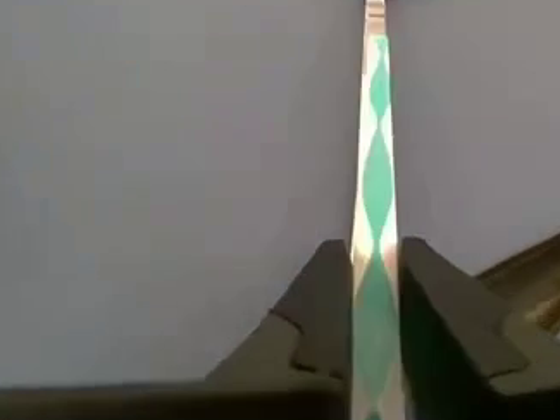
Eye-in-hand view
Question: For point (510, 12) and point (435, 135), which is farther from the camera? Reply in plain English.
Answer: The more distant is point (510, 12).

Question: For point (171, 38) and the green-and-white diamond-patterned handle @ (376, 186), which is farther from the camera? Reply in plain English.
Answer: The more distant is point (171, 38).

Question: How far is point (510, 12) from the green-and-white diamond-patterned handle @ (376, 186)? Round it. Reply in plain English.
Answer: Around 0.08 m, point to point.

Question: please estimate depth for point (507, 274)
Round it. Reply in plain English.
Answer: I'd say 0.12 m.

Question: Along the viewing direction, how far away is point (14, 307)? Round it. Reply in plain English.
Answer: Approximately 0.11 m.

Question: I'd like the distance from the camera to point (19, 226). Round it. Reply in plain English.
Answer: Somewhere near 0.12 m.

